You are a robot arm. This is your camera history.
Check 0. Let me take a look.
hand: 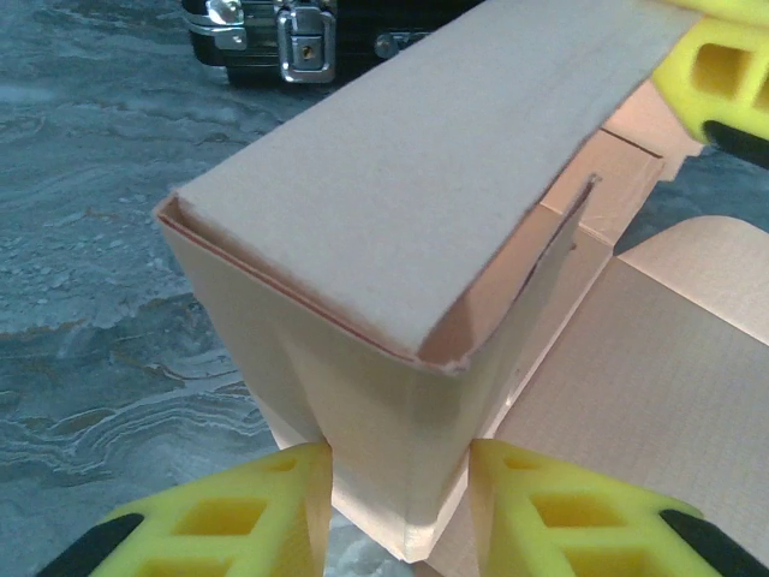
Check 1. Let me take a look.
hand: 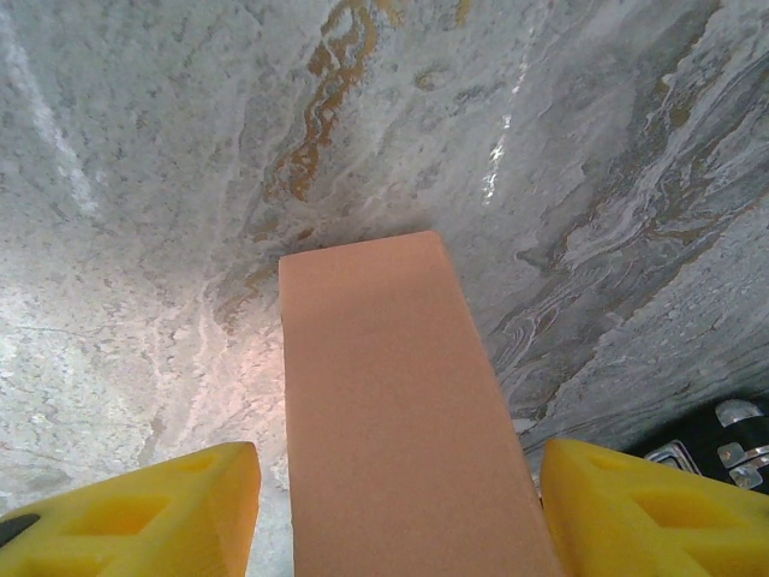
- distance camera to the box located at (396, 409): 8 centimeters
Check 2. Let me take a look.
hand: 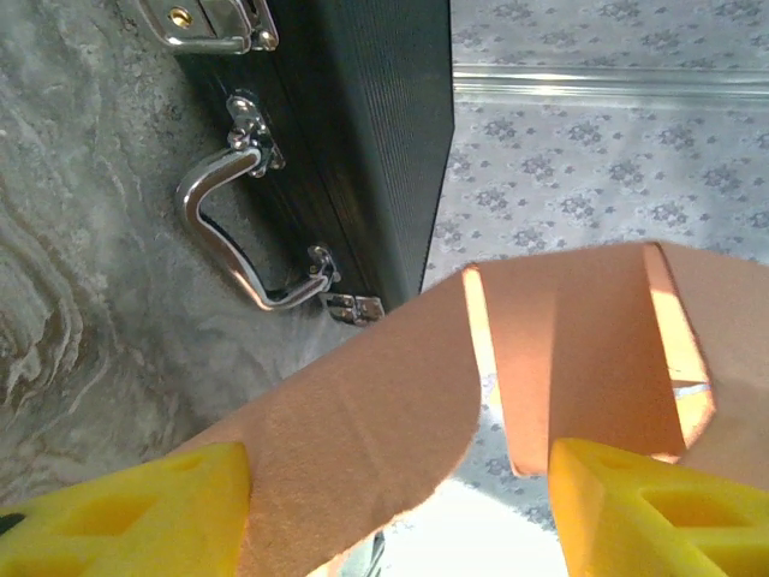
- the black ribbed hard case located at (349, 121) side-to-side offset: 2 centimeters to the left
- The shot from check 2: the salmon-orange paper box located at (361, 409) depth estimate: 10 centimeters
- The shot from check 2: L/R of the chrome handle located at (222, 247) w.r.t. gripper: left
